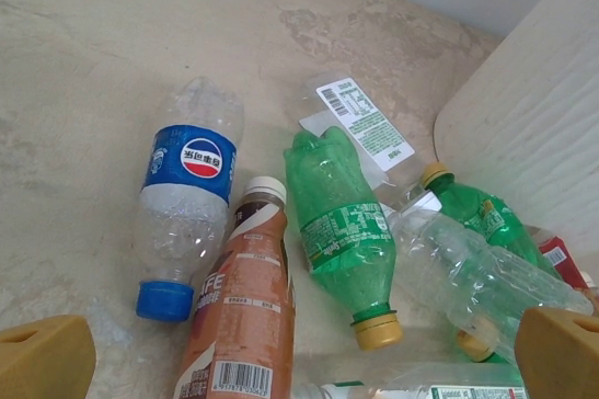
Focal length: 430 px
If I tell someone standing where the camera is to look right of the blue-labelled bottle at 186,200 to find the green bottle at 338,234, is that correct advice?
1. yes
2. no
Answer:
1
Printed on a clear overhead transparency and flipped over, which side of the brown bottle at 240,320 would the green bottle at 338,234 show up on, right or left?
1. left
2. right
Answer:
1
